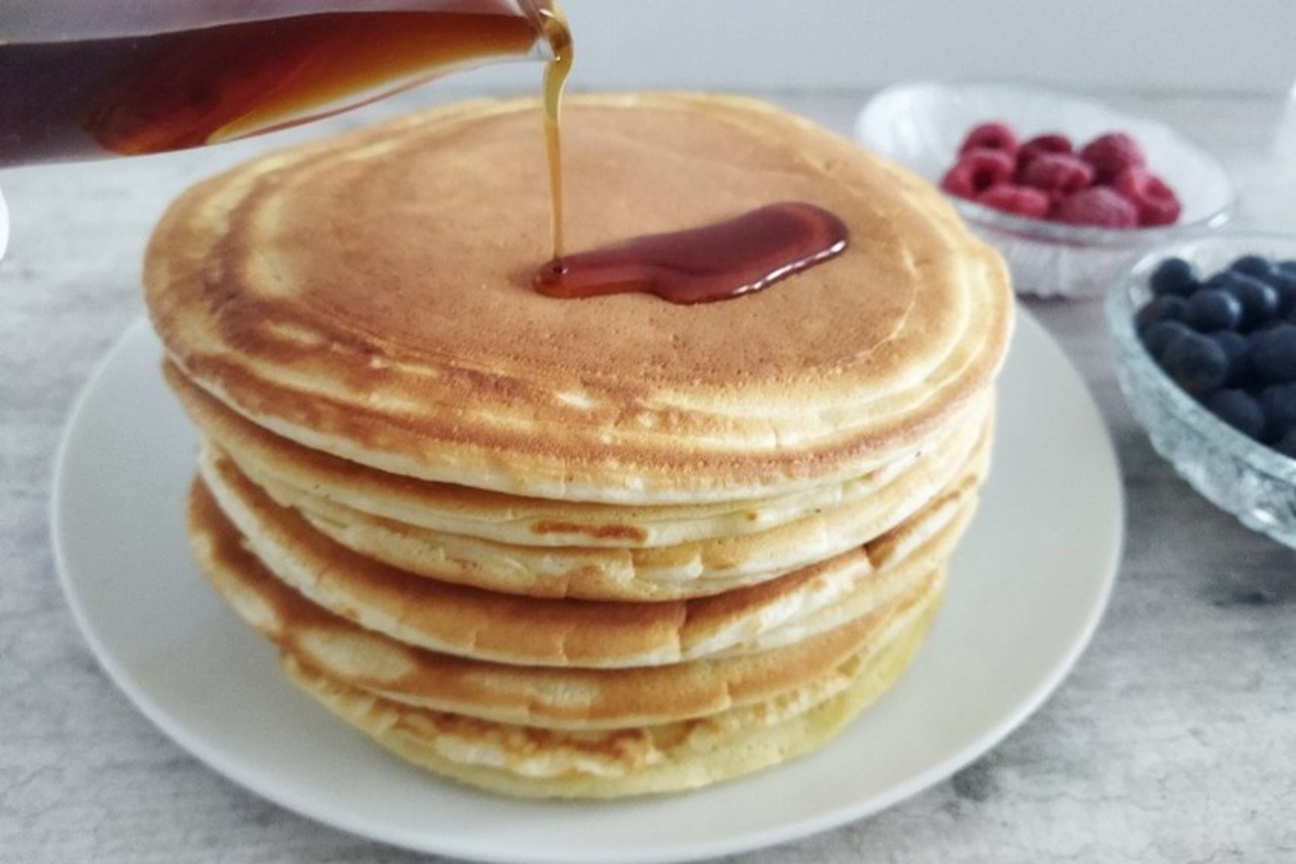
Q: distance between the pancake at 577,368 and the raspberry at 1097,209? [cm] -> 27.0
Now find how far the bottom pancake at 635,744 is from the stack of pancake at 578,435. [cm] -> 6.9
Please tell me the depth of the pancake at 577,368 as seen from the camera. [cm] -> 36.5
Estimate the camera's range to the bottom pancake at 635,744. [cm] -> 36.9
